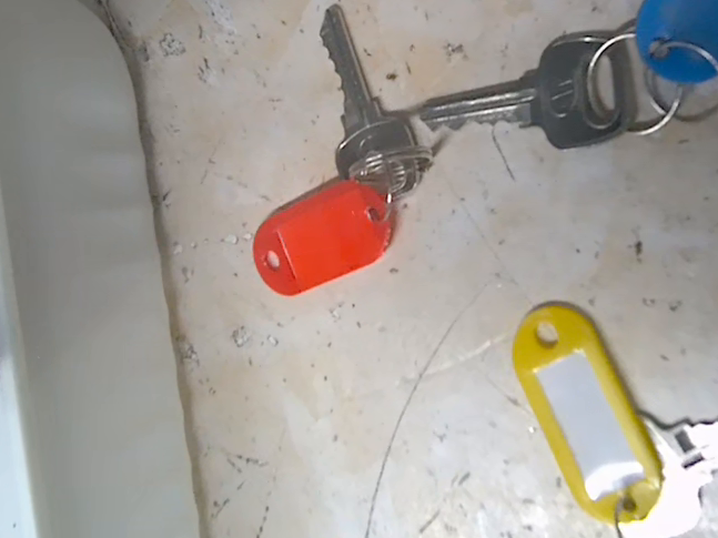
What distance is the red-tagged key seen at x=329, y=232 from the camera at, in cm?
Approx. 20.3 centimetres.
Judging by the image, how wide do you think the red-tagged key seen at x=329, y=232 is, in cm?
Approx. 2.3 centimetres.
